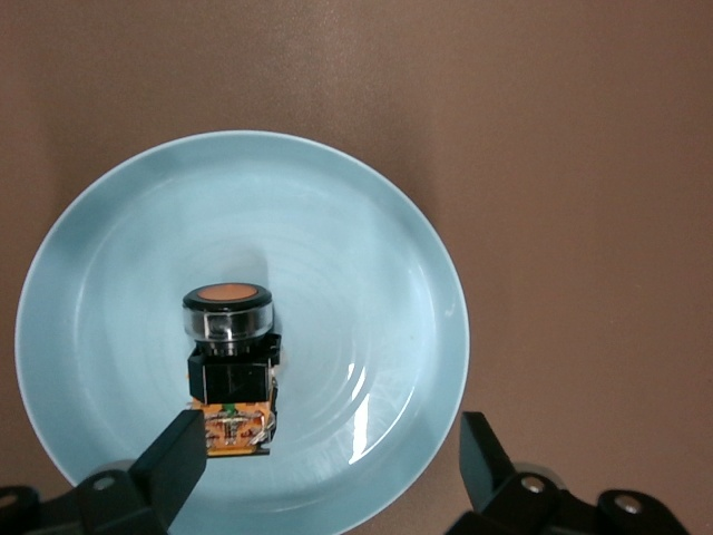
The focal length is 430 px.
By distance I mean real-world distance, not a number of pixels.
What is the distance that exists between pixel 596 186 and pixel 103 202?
0.22 metres

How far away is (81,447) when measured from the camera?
0.18m

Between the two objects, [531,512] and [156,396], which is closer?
[531,512]

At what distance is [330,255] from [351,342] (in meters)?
0.04

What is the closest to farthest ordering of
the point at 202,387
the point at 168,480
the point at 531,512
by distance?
the point at 531,512 → the point at 168,480 → the point at 202,387

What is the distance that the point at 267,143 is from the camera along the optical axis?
0.17 m

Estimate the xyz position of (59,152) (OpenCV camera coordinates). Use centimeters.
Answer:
(-12.4, -5.0, 17.6)

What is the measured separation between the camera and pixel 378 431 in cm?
20.8

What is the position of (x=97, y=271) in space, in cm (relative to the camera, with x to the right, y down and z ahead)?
(-11.0, 0.0, 17.9)

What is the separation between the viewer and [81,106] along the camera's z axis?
0.17 m

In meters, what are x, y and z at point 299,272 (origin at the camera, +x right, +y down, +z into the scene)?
(-0.027, 0.000, 0.193)

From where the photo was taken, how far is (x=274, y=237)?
189 millimetres

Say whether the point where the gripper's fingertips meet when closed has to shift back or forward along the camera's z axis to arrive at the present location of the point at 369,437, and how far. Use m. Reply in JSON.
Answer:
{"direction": "forward", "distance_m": 0.044}

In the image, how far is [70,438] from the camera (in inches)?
7.19

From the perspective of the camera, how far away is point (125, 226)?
17.7 centimetres

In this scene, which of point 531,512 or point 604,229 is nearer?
point 531,512

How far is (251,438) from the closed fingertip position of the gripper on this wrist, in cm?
3.8

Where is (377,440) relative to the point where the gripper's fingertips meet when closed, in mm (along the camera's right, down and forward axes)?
(19, 19, 44)

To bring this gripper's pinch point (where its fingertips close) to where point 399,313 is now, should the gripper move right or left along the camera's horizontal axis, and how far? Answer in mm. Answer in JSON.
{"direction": "right", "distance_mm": 28}

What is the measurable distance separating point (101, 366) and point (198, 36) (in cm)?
14.6

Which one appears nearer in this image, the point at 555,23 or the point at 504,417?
the point at 555,23

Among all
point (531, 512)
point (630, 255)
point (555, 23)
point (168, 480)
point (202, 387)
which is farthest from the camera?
point (630, 255)

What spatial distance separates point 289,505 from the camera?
0.675ft

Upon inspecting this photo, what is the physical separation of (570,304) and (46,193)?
0.24 meters

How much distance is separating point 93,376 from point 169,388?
3.2 centimetres

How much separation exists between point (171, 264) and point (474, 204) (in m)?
0.14

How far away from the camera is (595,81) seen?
0.20m
